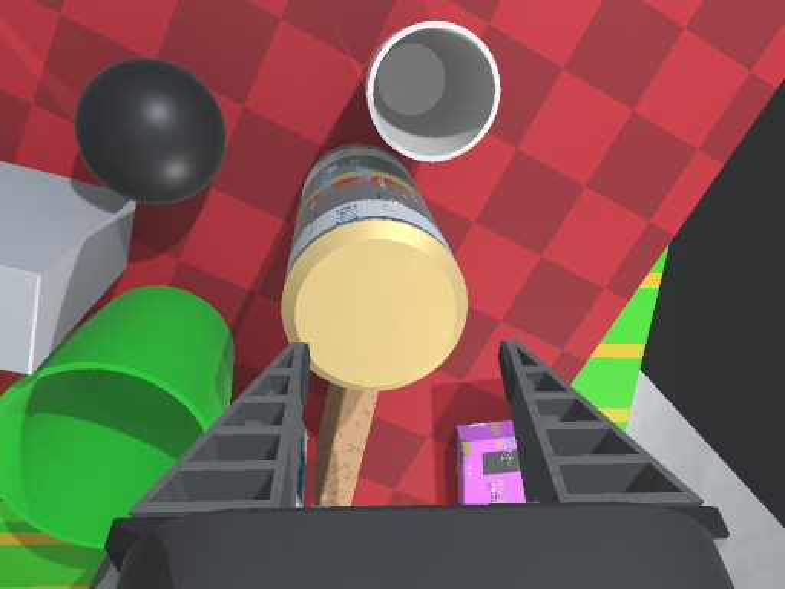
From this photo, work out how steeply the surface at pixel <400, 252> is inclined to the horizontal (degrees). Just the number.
1

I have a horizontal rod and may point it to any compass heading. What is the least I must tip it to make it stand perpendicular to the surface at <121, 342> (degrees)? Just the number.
4

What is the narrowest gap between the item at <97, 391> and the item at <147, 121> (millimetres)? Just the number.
46

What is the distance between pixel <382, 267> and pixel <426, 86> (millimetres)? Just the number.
139

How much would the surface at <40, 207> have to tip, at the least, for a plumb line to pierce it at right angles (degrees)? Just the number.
90

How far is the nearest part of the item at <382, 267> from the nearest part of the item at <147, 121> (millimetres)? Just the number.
35

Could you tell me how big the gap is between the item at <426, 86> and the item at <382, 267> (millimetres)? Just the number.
9

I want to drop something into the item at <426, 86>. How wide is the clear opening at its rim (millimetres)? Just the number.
42

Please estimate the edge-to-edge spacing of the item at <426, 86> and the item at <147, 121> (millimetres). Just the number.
59

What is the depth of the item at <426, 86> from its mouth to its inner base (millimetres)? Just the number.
69

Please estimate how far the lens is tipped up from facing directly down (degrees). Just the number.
23

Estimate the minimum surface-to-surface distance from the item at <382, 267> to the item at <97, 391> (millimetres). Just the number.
57

